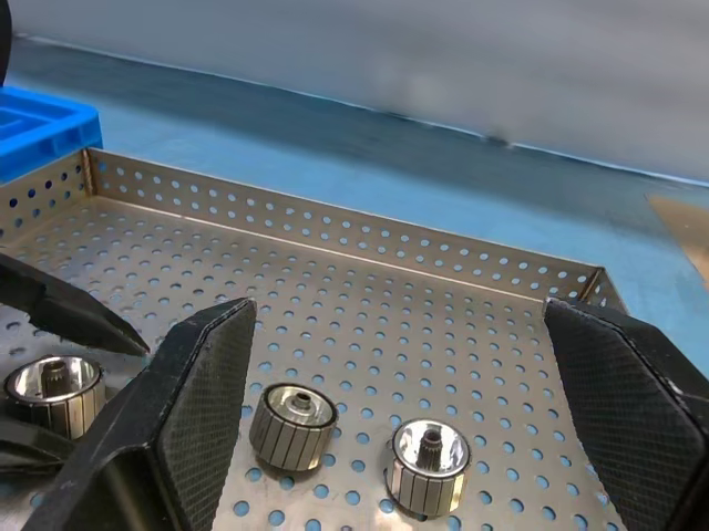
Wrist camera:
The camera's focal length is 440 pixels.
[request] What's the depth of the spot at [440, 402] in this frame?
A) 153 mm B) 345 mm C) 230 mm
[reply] C
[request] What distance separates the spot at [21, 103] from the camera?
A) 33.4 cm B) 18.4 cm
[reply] A
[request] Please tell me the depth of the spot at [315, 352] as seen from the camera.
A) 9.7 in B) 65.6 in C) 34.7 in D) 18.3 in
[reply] A
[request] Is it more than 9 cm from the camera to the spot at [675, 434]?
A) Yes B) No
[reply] B
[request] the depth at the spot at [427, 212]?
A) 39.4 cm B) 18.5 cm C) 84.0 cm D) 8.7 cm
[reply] A
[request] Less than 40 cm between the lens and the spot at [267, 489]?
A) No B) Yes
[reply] B
